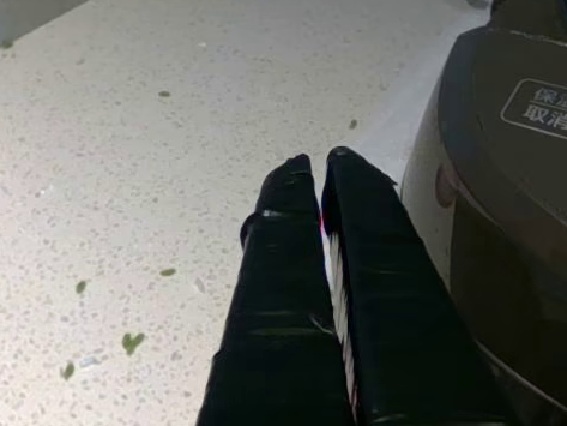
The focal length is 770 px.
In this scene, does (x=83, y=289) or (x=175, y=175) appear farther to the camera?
(x=175, y=175)

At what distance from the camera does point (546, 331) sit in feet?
0.549

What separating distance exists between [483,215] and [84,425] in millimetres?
245

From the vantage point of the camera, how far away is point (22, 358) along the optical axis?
379 millimetres

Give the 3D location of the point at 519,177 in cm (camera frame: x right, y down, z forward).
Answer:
(5.3, -0.8, 17.4)

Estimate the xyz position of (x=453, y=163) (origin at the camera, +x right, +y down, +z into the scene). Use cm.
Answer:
(4.0, -1.1, 18.3)

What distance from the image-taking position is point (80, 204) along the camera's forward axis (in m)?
0.457

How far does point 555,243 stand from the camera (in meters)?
0.163

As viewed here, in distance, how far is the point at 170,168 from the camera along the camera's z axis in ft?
1.575

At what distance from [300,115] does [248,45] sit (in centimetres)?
9.6

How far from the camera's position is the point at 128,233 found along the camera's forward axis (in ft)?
1.443

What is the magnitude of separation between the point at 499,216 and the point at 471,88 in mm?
42

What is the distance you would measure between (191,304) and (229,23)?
11.06 inches

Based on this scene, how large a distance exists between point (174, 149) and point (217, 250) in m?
0.094

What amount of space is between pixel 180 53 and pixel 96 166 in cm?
13.4

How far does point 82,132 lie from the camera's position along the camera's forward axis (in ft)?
1.663

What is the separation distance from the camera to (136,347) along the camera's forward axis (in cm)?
38.4

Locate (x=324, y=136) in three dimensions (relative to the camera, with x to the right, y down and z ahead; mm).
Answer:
(26, -49, 502)

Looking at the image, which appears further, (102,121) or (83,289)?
(102,121)

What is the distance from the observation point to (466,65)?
0.205 metres
